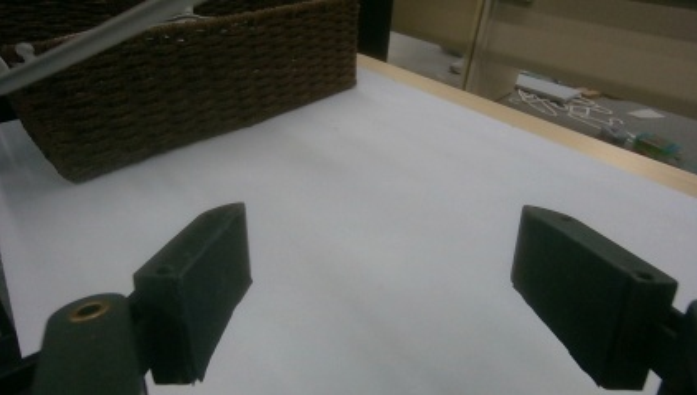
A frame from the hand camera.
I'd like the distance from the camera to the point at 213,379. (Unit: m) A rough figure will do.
about 0.20 m
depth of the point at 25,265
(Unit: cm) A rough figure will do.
about 26 cm
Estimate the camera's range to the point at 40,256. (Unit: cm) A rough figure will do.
about 27 cm
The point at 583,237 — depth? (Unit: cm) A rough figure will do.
about 8 cm
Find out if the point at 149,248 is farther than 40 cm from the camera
no
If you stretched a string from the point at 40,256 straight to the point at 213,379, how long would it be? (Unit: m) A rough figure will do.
about 0.18 m
